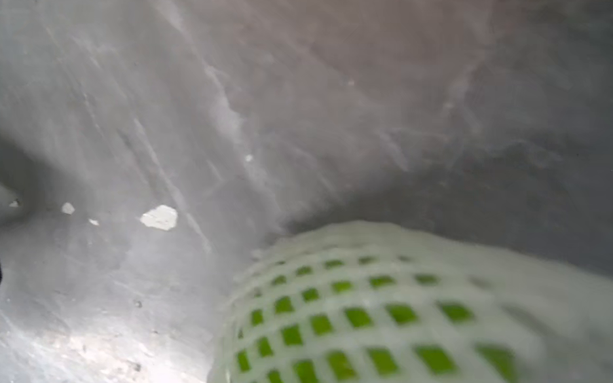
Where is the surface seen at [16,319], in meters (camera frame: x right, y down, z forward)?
(-0.112, 0.045, 0.148)

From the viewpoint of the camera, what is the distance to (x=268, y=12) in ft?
0.534

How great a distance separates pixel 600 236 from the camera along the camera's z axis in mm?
168

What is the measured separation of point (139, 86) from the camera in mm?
157

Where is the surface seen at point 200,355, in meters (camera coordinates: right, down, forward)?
(-0.039, 0.057, 0.154)

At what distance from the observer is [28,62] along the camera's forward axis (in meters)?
0.154

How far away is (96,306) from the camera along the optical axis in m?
0.151

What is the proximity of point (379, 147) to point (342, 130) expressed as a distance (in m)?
0.014

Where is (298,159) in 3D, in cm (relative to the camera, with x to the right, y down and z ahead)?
(-0.4, -1.0, 16.1)

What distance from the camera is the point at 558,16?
17.1 cm

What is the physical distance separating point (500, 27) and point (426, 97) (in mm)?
30

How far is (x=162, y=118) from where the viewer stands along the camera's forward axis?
15.8cm

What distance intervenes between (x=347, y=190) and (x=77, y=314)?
0.109m

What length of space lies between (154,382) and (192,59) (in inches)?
4.41

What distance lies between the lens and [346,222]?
0.159m

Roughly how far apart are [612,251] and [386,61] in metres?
0.094

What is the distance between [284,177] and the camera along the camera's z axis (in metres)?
0.160

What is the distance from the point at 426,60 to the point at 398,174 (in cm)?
3.6
